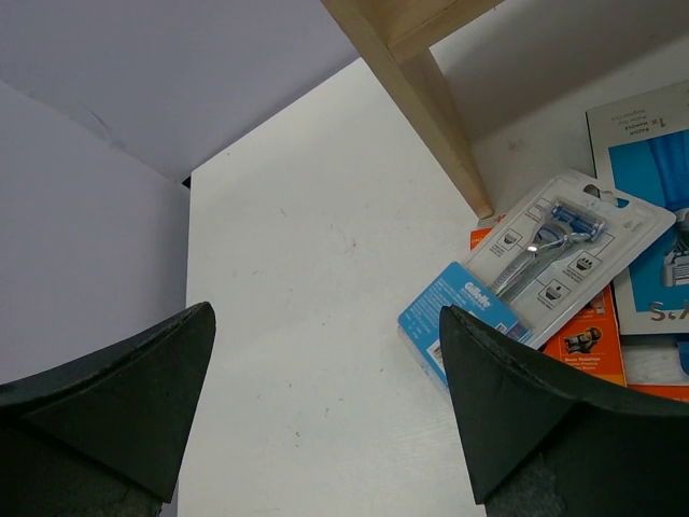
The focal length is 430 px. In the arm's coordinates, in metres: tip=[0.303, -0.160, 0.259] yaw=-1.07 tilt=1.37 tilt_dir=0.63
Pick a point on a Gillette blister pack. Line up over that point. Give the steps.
Gillette blister pack: at (640, 134)
Where the gripper would land: (504, 401)
Error right in the picture ≈ 0.136 m
Error up in the picture ≈ 0.181 m
Picture right, in the arm's axes = (cos(yaw), sin(yaw)) = (cos(-1.07), sin(-1.07)) = (0.480, -0.877)
Picture up, in the arm's axes = (-sin(yaw), cos(yaw)) = (0.877, 0.480)
Move = error right × picture right + error up × picture up = 0.136 × (0.480, -0.877) + 0.181 × (0.877, 0.480) = (0.224, -0.032) m
Target = tip + move = (0.303, -0.160) + (0.224, -0.032) = (0.527, -0.192) m
Length of the move = √(0.224² + (-0.032)²) = 0.226 m
Lined up to begin with (within 0.02 m)? 0.226 ≥ 0.02, so no
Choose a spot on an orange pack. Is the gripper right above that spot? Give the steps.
Orange pack: at (587, 344)
Where the gripper would land: (504, 401)
Error right in the picture ≈ 0.069 m
Error up in the picture ≈ 0.026 m
Picture right, in the arm's axes = (cos(yaw), sin(yaw)) = (cos(-1.07), sin(-1.07)) = (0.480, -0.877)
Picture up, in the arm's axes = (-sin(yaw), cos(yaw)) = (0.877, 0.480)
Move = error right × picture right + error up × picture up = 0.069 × (0.480, -0.877) + 0.026 × (0.877, 0.480) = (0.056, -0.048) m
Target = tip + move = (0.303, -0.160) + (0.056, -0.048) = (0.359, -0.208) m
Length of the move = √(0.056² + (-0.048)²) = 0.074 m
Lined up (within 0.02 m)? 0.074 ≥ 0.02, so no
